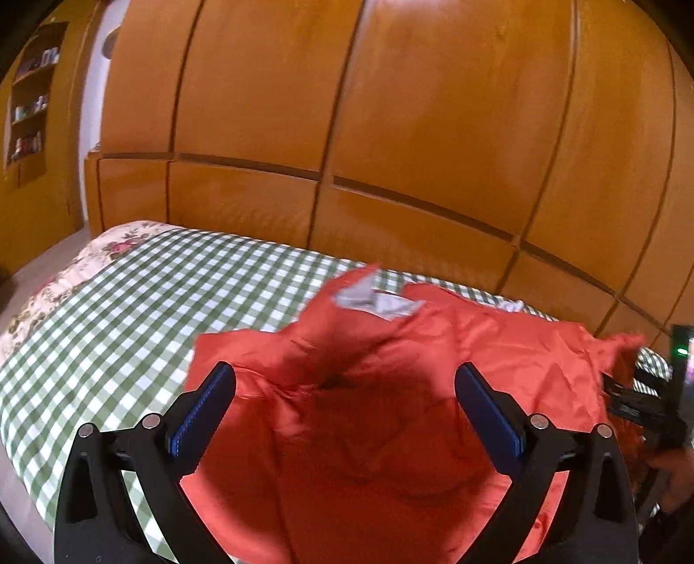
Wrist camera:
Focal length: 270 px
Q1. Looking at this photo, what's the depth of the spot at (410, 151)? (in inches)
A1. 15.6in

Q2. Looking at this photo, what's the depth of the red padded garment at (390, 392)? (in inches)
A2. 8.9in

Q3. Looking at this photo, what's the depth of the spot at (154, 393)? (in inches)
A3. 7.9in

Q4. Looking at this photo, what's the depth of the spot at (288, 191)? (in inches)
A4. 18.6in

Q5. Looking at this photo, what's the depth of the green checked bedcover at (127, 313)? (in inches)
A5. 10.6in

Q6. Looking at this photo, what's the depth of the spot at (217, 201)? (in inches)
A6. 19.8in

